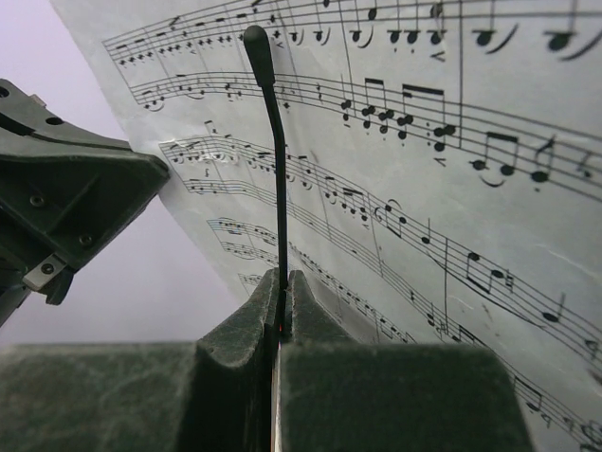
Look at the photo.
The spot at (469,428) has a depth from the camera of 0.028 m.
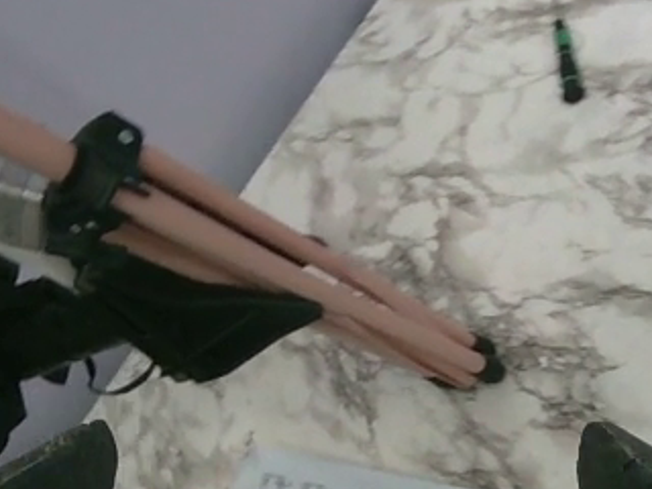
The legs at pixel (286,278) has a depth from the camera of 0.432 m.
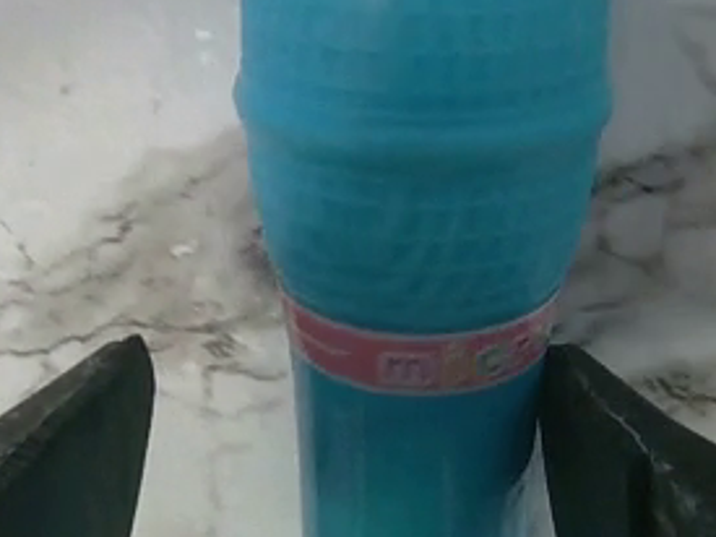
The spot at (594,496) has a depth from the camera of 0.110 m.
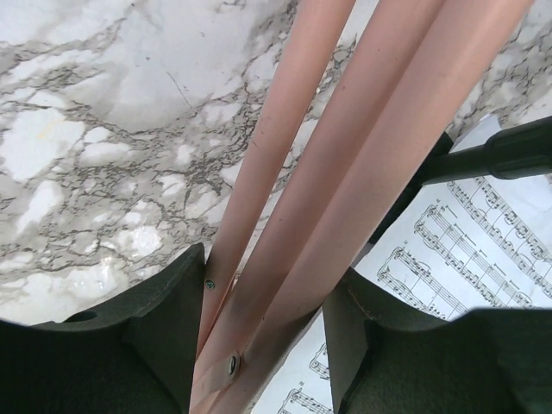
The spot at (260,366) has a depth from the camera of 0.122 m.
